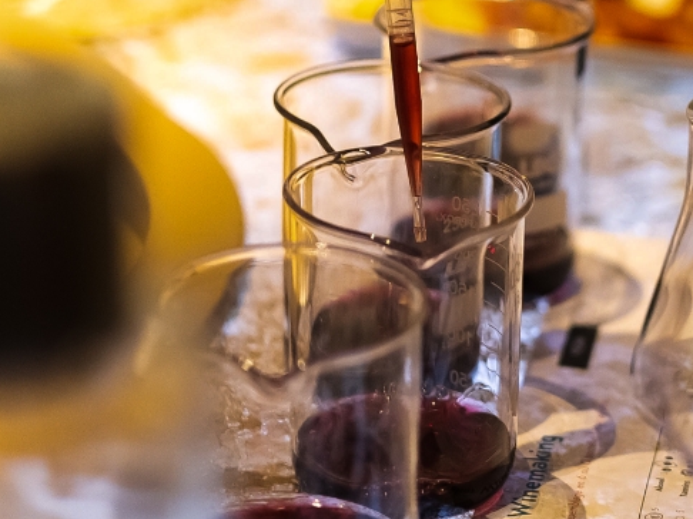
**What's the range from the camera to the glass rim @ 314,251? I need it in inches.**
Around 19.8 inches

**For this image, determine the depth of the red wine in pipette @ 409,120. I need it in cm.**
Around 57.0 centimeters

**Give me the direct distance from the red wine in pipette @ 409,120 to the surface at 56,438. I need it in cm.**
Around 17.4 centimeters

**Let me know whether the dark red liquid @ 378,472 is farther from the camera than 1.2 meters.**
No

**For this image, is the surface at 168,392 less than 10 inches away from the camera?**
No

